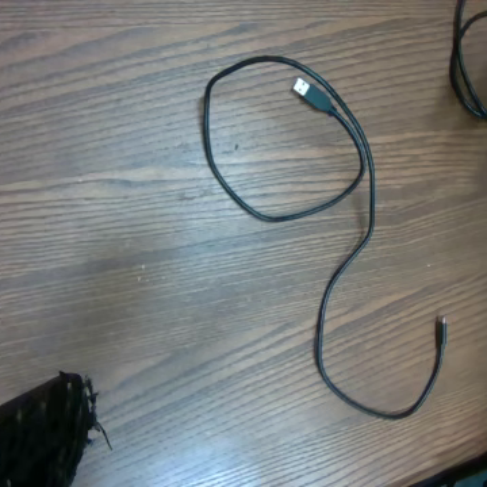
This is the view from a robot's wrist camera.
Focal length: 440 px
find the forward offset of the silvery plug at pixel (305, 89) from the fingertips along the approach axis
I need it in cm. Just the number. 36.6
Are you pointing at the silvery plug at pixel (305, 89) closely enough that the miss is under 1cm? No
